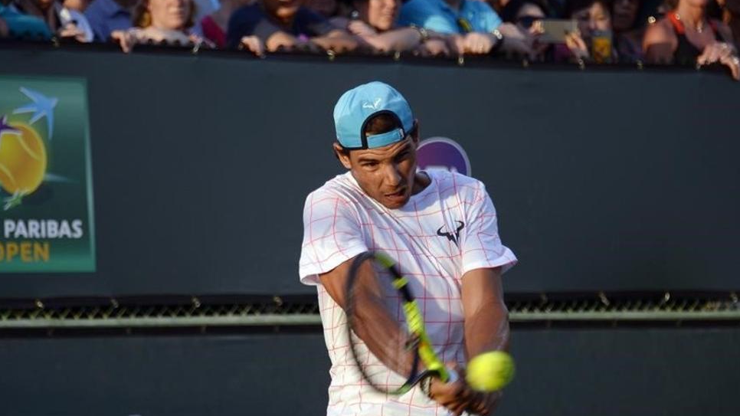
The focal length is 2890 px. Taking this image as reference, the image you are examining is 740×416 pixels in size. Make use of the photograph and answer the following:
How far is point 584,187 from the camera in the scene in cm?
1516

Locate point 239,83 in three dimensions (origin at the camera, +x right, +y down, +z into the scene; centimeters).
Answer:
(-63, -61, 1400)

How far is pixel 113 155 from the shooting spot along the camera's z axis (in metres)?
13.6

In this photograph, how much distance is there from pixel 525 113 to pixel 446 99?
541 mm

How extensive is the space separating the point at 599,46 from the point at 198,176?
127 inches

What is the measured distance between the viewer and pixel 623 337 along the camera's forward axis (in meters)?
15.0

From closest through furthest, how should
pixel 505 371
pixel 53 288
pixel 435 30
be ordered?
1. pixel 505 371
2. pixel 53 288
3. pixel 435 30

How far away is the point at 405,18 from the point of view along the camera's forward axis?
1637cm

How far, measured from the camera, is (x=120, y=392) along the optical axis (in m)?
13.5

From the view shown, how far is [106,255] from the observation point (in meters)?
13.6

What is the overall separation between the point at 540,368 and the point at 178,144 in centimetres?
229

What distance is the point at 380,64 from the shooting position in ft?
47.1

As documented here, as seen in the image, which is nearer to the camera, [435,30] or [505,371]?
[505,371]

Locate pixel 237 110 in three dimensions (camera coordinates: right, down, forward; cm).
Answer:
(-64, -47, 1403)

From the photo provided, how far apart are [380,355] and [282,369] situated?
6.19 metres

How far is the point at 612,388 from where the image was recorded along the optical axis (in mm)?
15025

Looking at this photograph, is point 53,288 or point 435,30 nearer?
point 53,288

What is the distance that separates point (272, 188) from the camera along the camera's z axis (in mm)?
14152

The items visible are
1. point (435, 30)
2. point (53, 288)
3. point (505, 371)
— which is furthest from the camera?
point (435, 30)

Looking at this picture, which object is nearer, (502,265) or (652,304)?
(502,265)

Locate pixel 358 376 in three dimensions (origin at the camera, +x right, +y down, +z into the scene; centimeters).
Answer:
(-3, 49, 848)

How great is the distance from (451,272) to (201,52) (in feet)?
18.0

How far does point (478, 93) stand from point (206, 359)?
206 cm
